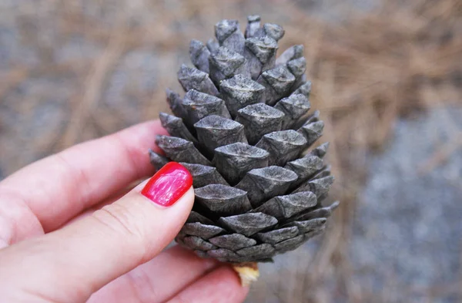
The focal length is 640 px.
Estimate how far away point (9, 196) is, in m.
0.208
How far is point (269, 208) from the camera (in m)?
0.182
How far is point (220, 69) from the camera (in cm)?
18.5
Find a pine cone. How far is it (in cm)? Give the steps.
Position in the image: (247, 145)
Edges: (233, 20), (259, 260)
Size in the image = √((259 − 233)² + (260 − 20)²) = 241 px
Actual size ≈ 6.9 cm
Depth = focal length × actual size ÷ size in the image = 640 × 6.9 ÷ 241 = 18.3 cm
